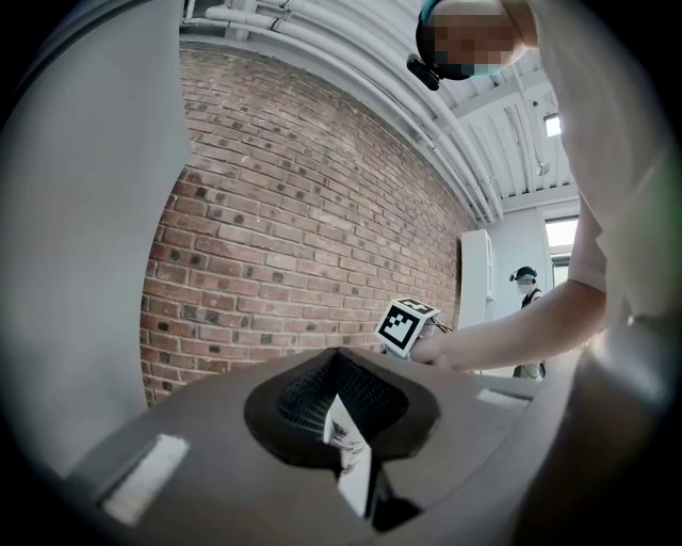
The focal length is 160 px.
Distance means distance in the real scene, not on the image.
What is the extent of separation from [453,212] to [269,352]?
2.185 meters

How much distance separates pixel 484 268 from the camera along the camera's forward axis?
1290 mm

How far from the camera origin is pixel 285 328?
58.0cm

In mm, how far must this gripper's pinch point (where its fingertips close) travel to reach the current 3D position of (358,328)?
705

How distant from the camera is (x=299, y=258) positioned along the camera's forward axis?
62.7cm

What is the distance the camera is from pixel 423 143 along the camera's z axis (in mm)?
1301

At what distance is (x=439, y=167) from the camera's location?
60.33 inches

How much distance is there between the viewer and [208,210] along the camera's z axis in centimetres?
45.0

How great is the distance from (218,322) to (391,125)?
1826mm

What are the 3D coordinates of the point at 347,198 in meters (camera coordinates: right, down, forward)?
(0.045, -0.360, 0.771)

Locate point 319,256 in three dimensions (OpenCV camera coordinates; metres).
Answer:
(-0.083, -0.058, 0.671)

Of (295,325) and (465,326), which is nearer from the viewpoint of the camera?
(295,325)

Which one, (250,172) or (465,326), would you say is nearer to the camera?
(250,172)

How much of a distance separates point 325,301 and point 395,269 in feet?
1.636

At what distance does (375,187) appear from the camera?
89.1 centimetres

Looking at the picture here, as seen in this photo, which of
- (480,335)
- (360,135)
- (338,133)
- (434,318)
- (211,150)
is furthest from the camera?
(360,135)

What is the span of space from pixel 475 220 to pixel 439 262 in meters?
2.124

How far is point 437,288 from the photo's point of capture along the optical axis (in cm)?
125.0

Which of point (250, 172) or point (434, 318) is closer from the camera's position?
point (434, 318)

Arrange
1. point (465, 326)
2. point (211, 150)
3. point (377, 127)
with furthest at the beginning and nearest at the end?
point (465, 326) → point (377, 127) → point (211, 150)

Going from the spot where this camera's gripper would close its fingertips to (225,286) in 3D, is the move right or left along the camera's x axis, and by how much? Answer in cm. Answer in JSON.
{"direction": "left", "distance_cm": 39.2}

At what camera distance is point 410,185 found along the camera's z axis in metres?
1.125

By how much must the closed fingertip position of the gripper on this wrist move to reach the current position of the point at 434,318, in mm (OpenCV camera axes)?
(140, 21, 113)

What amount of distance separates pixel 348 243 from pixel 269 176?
0.456m

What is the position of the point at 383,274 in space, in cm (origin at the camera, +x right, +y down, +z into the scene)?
(24.5, 2.4, 87.7)

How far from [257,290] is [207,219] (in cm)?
30.8

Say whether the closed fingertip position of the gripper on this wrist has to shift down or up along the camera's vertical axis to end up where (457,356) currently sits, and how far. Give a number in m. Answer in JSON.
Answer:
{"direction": "down", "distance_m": 0.066}
